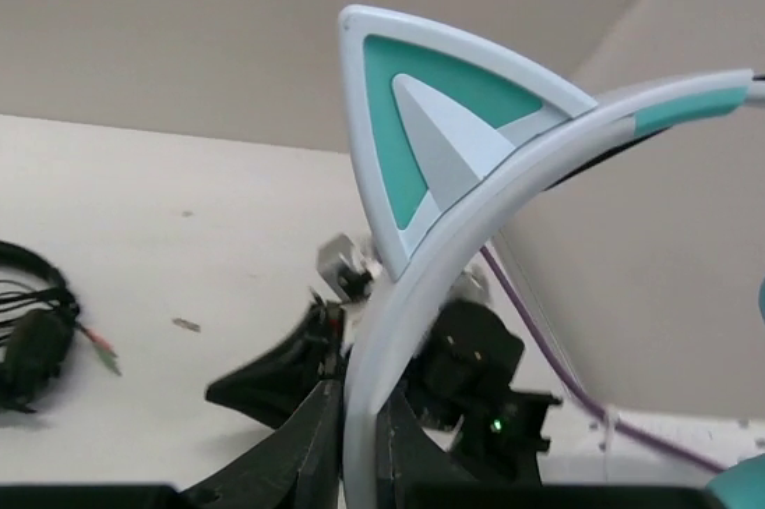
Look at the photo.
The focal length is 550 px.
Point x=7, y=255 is 0.03 m above the tabletop.
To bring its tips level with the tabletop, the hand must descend 0.44 m.
